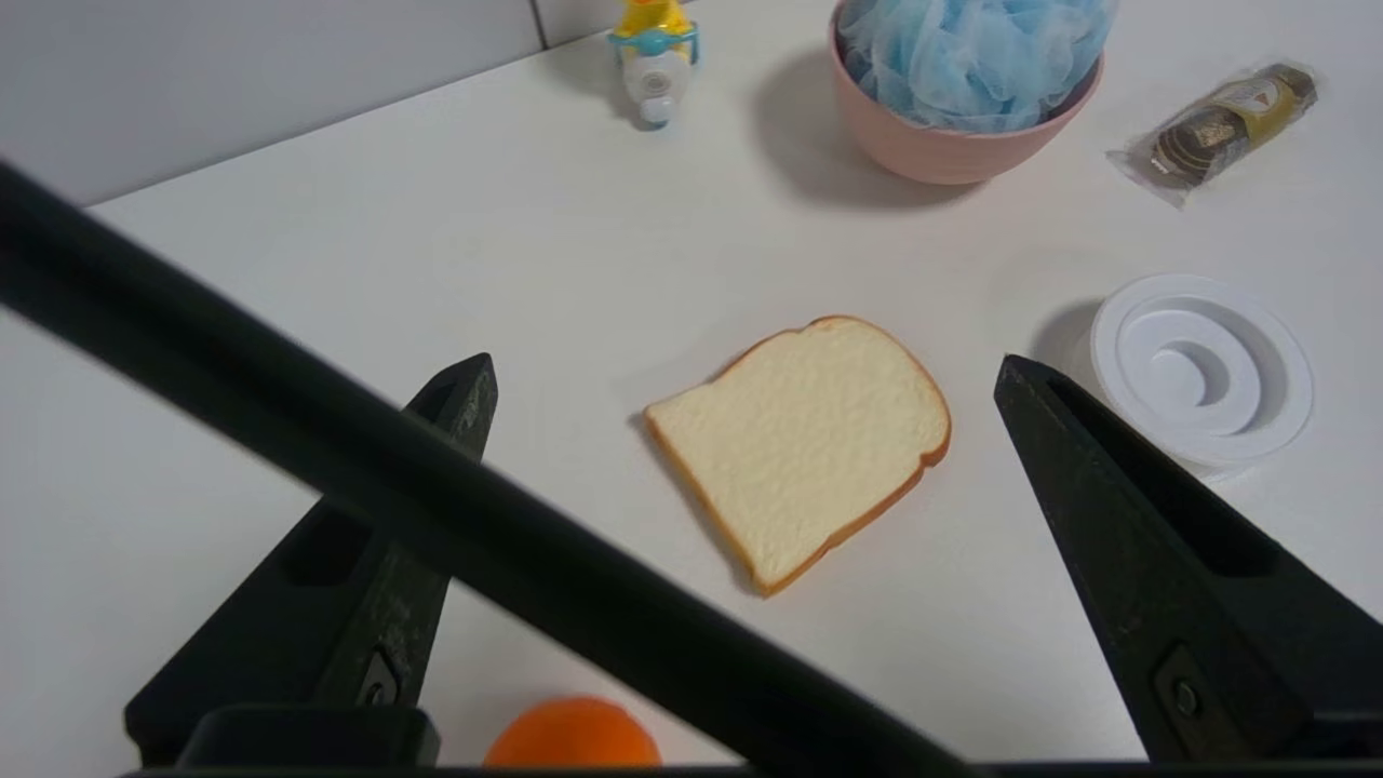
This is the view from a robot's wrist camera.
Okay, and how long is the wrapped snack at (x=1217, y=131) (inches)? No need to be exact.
Around 5 in, longest side.
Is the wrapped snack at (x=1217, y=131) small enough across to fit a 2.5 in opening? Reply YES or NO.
YES
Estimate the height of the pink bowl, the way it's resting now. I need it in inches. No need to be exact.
Its top is 3 in up.
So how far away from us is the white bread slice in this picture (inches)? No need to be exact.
Depth: 14 in.
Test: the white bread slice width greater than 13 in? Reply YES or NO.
NO
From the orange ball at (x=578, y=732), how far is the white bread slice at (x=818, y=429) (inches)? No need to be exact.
They're about 7 in apart.
